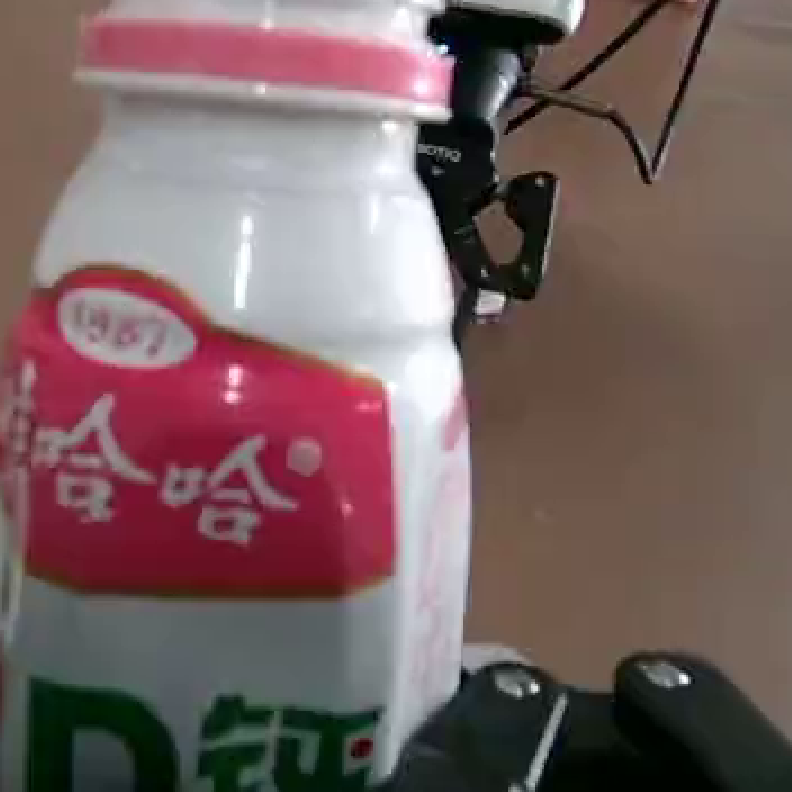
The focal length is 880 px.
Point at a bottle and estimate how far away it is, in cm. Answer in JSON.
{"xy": [223, 491], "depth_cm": 7.7}
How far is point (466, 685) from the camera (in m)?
0.10
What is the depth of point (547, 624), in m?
0.35
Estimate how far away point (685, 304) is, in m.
0.54
